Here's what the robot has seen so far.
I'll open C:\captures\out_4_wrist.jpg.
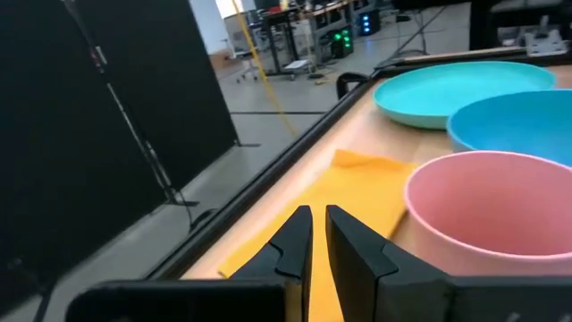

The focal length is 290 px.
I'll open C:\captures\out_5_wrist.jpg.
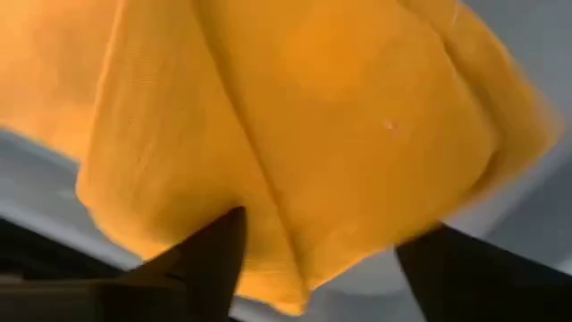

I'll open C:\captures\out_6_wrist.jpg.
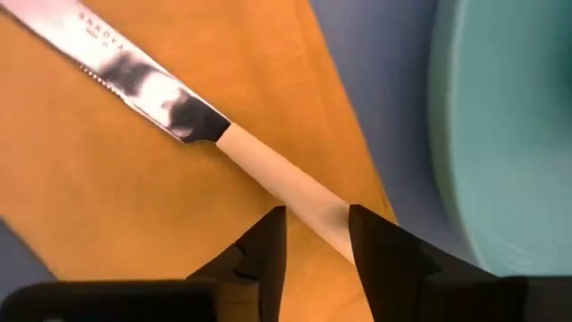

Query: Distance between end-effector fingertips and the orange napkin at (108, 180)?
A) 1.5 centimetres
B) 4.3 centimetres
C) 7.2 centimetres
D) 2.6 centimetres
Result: C
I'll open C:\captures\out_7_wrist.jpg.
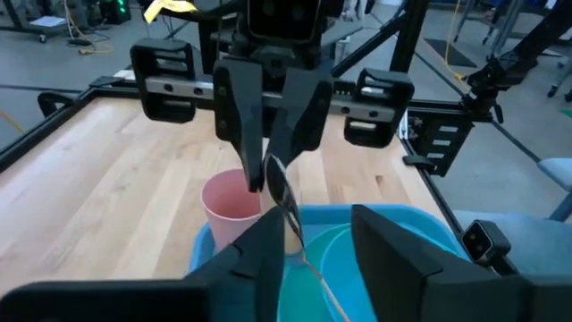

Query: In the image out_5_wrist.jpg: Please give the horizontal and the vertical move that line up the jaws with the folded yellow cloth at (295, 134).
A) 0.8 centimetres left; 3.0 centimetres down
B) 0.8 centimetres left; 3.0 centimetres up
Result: B
